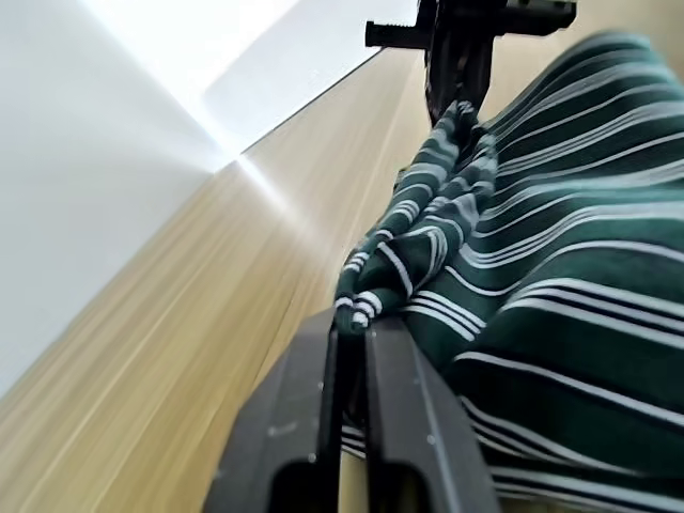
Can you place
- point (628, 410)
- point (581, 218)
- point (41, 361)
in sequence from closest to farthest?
point (628, 410) → point (581, 218) → point (41, 361)

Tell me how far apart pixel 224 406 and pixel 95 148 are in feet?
2.240

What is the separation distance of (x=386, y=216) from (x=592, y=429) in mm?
76

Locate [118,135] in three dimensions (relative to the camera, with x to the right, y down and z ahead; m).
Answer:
(-0.469, -0.292, 0.667)

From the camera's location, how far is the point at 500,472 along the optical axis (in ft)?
0.231

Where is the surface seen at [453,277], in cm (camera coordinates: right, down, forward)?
(3.4, 0.0, 10.2)

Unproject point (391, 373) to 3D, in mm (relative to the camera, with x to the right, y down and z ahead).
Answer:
(9, 18, 62)

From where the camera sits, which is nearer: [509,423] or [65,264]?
[509,423]

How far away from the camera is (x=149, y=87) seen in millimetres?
724

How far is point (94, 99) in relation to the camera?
637 mm

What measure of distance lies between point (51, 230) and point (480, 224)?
2.360 feet

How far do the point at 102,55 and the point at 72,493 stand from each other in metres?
0.797

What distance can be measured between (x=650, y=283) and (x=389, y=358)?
5.6 centimetres

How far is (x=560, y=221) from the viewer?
97 millimetres

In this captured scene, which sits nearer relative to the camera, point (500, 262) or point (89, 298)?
point (500, 262)

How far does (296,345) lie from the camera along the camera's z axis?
2.88 inches

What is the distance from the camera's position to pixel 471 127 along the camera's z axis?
0.149 m

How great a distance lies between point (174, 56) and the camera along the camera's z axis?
2.463 ft

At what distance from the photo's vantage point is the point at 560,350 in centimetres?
6.9

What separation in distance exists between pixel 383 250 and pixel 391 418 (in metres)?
0.049

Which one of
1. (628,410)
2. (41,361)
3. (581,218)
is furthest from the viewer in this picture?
(41,361)

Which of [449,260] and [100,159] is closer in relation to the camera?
[449,260]

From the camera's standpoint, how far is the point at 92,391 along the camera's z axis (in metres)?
0.319
